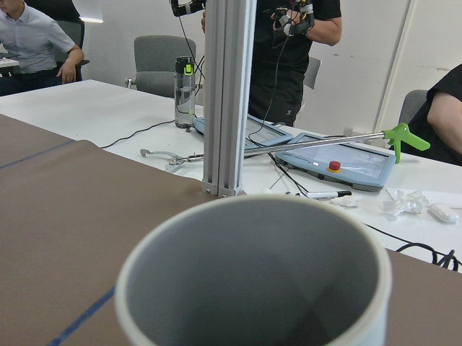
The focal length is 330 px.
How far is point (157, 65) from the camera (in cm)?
238.9
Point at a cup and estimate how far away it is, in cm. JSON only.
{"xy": [268, 269], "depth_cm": 15.0}
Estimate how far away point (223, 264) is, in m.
0.146
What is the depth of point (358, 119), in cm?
229.9
